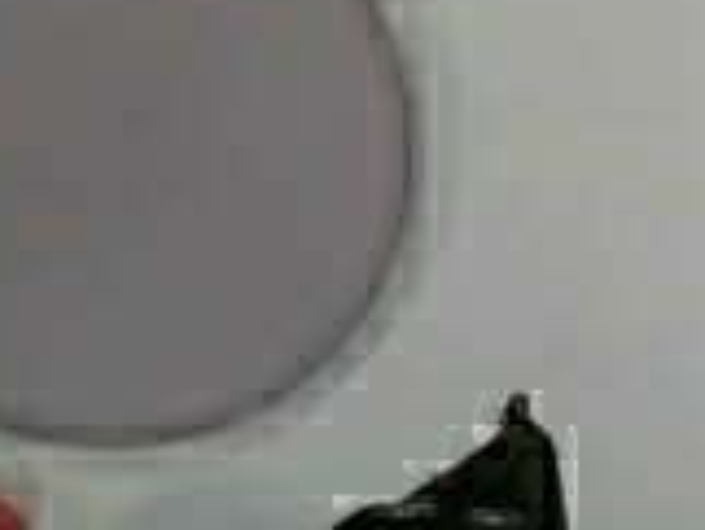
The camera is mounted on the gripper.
Question: At what distance from the camera does pixel (400, 203) appear? In cm, please. Just the number.
Answer: 51.5

Question: How far into the scene is pixel (308, 137), counting from the camera? In cm, please. Just the number.
Answer: 50.9

Question: Need depth of pixel (212, 352) from the camera. In cm, please. Just the number.
Answer: 51.5

